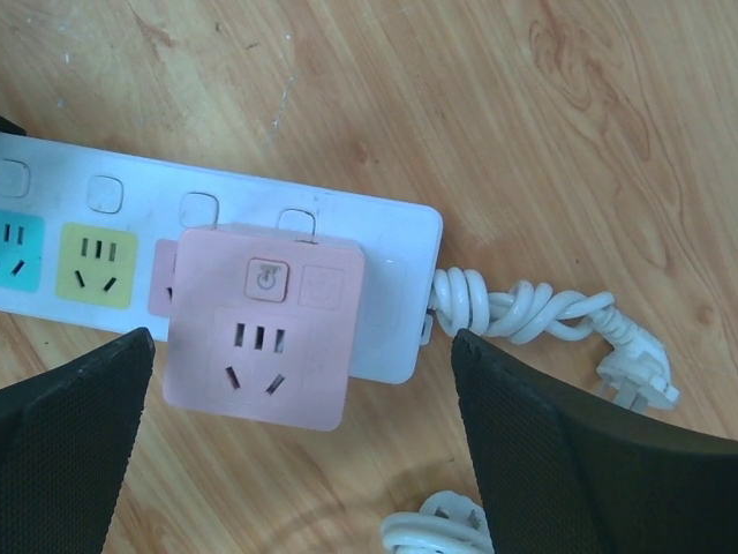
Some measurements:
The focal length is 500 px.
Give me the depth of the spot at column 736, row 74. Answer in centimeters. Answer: The depth is 24.1 cm.
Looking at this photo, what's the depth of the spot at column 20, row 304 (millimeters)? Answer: Maybe 198 mm.
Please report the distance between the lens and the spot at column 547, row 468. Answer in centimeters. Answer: 9.0 cm from the camera.
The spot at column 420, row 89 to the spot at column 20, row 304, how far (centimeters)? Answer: Estimated: 20.3 cm.
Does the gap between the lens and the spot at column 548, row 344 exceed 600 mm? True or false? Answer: False
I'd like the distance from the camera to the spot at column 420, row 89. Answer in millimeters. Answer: Estimated at 234 mm.
